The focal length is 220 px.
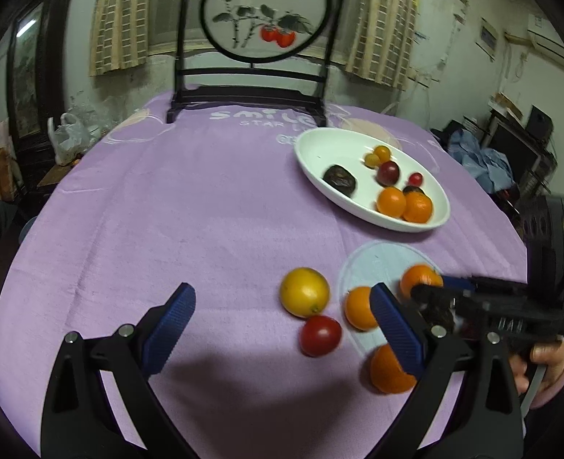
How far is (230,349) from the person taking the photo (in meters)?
0.14

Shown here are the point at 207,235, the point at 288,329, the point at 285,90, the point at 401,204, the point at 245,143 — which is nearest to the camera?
the point at 288,329

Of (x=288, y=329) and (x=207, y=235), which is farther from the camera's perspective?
(x=207, y=235)

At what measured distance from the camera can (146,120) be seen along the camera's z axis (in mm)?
365

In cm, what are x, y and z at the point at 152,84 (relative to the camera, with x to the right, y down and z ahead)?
(-66.1, -72.5, 81.1)

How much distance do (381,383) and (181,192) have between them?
265 mm

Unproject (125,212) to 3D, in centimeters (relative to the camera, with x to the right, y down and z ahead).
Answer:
(-17.1, -1.7, 20.0)

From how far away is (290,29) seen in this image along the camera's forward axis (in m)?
0.32

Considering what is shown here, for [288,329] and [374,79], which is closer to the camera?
[288,329]

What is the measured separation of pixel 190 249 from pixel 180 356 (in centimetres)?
9.6

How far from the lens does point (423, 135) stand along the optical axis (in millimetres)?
543

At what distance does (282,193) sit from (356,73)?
0.93 m

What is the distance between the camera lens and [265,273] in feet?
0.61

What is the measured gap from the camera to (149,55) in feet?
2.28

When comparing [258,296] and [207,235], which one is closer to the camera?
[258,296]

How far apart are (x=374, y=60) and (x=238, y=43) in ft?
2.21

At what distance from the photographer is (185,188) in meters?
0.24

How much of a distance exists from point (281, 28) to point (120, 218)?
452 millimetres

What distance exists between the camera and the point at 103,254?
162mm

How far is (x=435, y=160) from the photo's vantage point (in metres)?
0.43

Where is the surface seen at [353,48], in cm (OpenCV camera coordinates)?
(32.5, -80.3, 71.9)

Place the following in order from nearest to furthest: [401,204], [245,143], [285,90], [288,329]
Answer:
[288,329], [401,204], [245,143], [285,90]

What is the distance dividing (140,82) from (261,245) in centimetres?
118.5
